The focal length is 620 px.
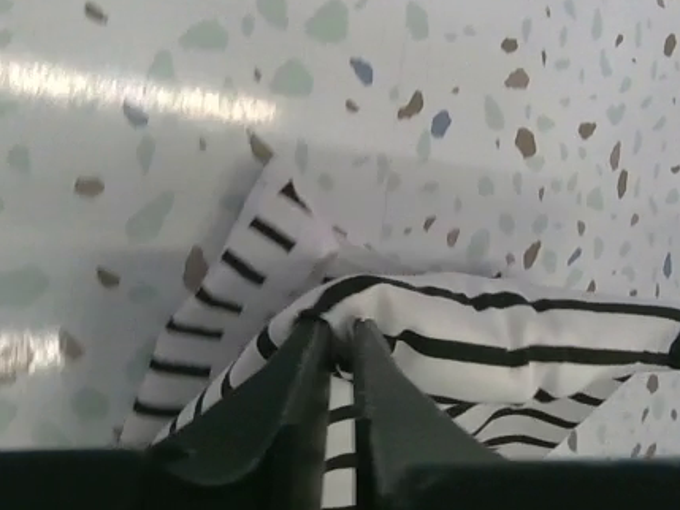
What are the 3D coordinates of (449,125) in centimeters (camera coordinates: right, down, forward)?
(5.8, -6.9, 32.5)

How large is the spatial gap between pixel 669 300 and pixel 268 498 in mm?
506

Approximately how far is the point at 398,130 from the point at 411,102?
16 millimetres

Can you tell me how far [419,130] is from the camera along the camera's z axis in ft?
1.029

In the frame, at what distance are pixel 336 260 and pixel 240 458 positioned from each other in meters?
0.217

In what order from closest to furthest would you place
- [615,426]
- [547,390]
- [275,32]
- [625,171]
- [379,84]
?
[547,390], [275,32], [379,84], [625,171], [615,426]

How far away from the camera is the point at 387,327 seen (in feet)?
0.519

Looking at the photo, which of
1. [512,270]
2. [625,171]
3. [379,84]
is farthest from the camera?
[625,171]

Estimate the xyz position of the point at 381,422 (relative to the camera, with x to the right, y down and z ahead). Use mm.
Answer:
(6, 23, 84)

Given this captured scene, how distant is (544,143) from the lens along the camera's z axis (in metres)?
0.372

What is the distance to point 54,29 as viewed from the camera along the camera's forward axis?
0.705 feet

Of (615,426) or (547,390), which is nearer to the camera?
(547,390)

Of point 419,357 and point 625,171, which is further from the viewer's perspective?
point 625,171

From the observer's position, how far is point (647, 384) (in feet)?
1.630

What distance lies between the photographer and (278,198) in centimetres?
27.1

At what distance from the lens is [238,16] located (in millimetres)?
250

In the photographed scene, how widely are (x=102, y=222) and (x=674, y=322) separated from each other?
22.4 cm

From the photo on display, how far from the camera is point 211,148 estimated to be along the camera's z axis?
254 millimetres

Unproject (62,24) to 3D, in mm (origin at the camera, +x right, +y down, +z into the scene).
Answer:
(-97, -80, 216)

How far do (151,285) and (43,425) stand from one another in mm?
63

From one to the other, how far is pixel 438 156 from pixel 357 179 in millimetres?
54

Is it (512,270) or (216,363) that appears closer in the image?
(216,363)

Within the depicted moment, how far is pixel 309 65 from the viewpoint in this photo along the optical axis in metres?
0.272
